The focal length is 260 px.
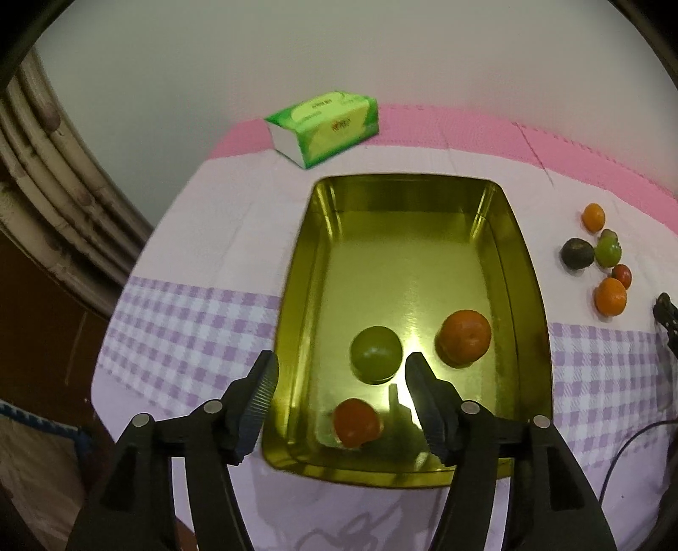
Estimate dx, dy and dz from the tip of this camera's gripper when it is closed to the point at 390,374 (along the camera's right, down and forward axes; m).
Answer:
(0.033, 0.023, 0.031)

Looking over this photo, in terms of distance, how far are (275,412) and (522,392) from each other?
0.175 meters

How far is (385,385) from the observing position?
0.176 metres

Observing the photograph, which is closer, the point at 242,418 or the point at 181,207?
the point at 242,418

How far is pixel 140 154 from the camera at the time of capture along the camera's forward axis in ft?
1.783

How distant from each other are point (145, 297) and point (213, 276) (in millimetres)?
111

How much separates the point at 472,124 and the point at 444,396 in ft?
1.438

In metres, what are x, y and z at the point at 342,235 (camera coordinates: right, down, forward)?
(0.003, -0.048, 0.246)

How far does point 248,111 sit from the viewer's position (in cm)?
43.4

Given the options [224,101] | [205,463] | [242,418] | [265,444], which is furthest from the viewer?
[224,101]

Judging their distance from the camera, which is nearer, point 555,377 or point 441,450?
point 441,450

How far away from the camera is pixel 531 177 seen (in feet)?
0.848

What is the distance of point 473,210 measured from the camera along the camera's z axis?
9.01 inches

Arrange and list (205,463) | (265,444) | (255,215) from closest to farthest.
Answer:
(205,463)
(265,444)
(255,215)

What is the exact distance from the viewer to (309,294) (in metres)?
0.214

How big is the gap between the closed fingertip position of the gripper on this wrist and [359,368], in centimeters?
4.0

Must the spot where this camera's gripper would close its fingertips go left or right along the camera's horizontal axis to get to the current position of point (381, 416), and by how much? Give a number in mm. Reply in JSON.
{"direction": "right", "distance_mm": 29}

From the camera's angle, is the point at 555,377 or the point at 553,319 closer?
the point at 555,377

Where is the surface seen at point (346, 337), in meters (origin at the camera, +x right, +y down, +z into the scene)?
(0.005, 0.039, 0.198)

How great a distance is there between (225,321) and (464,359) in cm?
20.1

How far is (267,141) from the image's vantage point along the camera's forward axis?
0.379 meters

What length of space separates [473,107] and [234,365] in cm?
52.7

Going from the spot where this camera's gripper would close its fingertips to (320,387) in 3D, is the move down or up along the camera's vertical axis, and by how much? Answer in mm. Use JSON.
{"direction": "down", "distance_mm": 40}

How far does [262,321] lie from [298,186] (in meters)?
0.174

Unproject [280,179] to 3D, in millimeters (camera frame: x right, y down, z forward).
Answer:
(-77, -140, 314)

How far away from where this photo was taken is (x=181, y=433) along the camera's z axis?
0.061m

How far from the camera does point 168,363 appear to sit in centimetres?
20.9
